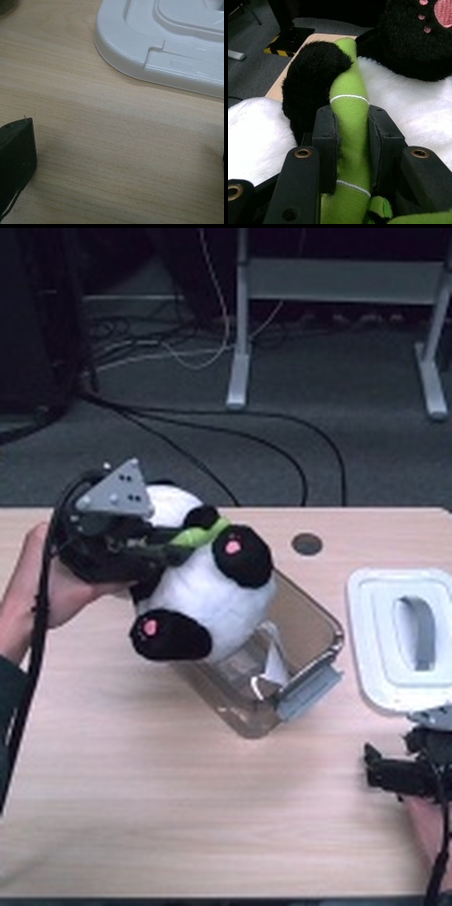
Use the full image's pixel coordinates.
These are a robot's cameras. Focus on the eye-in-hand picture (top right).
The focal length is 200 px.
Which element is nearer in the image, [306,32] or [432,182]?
[432,182]

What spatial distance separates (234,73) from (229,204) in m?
1.86

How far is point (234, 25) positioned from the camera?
2.16 metres

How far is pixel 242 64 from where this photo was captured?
5.609 feet

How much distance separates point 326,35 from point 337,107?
0.56 metres

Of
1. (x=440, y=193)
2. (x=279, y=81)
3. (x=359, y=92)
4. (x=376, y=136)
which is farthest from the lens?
(x=279, y=81)

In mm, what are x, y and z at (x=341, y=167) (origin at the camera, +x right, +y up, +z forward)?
(1, -25, 92)

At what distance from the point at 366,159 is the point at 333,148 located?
2.4 cm

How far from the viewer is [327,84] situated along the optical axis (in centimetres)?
12.1

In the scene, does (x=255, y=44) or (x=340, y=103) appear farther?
(x=255, y=44)

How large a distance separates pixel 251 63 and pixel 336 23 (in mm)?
787

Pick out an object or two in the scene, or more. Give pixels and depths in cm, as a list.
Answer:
- green bamboo stalk [349, 117]: 9.8 cm

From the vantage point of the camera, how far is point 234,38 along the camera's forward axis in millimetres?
2003

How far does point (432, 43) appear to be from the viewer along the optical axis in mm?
126

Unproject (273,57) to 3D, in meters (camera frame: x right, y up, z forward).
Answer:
(-0.565, 0.461, 1.689)

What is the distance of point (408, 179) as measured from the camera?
0.07 metres

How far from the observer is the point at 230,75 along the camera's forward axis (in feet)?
5.43

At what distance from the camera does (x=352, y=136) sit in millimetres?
95
